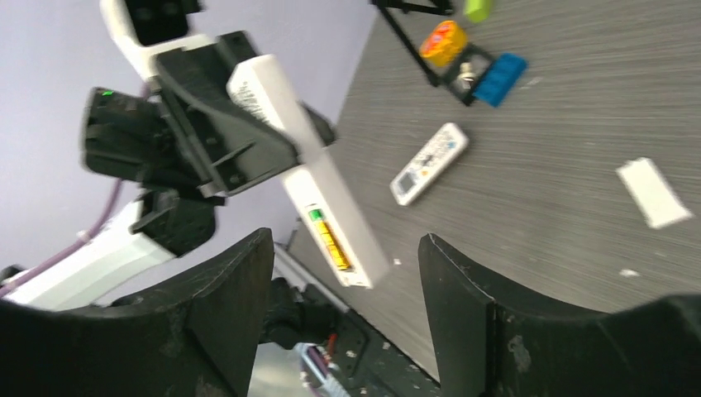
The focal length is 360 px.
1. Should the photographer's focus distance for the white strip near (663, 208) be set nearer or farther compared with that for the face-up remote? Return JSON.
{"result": "nearer"}
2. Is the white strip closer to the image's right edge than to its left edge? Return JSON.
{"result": "yes"}
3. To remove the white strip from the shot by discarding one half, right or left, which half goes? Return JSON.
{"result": "right"}
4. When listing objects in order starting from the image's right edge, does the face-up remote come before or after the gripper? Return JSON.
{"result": "before"}
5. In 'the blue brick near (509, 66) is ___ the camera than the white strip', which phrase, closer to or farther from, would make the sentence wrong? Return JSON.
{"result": "closer to"}
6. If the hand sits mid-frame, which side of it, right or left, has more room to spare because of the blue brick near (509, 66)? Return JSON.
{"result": "left"}
